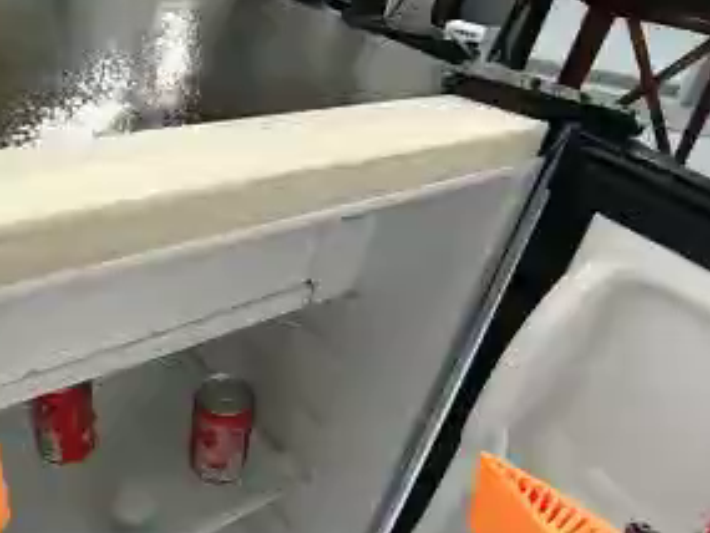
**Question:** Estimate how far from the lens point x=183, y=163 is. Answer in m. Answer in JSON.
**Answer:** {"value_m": 0.214}

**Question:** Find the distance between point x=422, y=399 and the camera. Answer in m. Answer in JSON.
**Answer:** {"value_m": 0.453}

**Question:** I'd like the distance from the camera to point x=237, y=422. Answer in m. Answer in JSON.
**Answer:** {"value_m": 0.512}

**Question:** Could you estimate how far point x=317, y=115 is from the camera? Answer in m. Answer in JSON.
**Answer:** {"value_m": 0.286}

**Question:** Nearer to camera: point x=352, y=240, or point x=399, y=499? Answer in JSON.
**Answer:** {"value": "point x=352, y=240"}

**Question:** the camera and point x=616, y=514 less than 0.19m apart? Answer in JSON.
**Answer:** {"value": false}

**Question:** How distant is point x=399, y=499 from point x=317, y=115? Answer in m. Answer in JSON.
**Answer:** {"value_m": 0.366}

